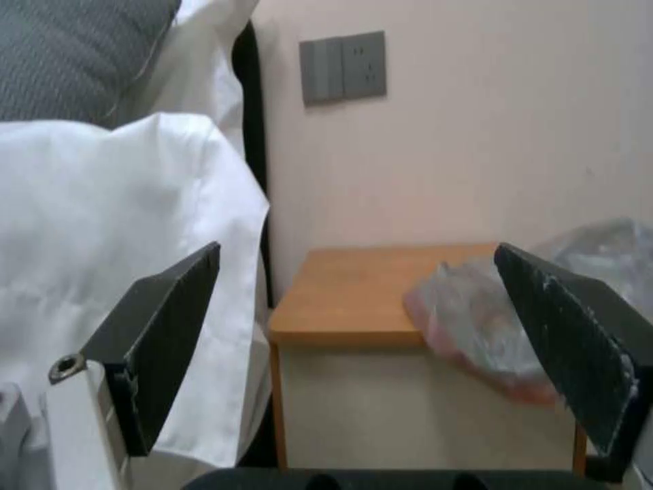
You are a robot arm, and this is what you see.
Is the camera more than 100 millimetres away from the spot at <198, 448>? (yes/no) yes
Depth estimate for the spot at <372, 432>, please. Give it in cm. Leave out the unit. 42.2
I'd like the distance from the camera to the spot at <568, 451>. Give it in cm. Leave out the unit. 39.6
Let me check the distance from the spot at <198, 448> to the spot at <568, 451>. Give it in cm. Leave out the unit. 44.3
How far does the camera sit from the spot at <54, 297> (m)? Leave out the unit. 0.140
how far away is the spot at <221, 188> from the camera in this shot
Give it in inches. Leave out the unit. 6.2
